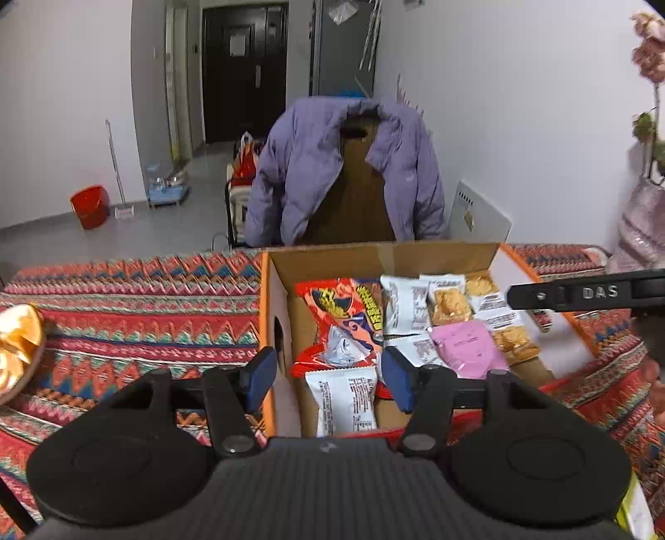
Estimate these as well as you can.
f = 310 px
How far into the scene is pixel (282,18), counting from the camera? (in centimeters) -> 309.7 centimeters
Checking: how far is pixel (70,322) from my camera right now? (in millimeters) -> 314 millimeters
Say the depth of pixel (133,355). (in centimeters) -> 29.2 centimeters
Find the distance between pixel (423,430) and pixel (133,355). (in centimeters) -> 33.7 centimeters
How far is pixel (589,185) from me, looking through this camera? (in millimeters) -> 633 millimeters
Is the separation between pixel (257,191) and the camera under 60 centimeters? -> no
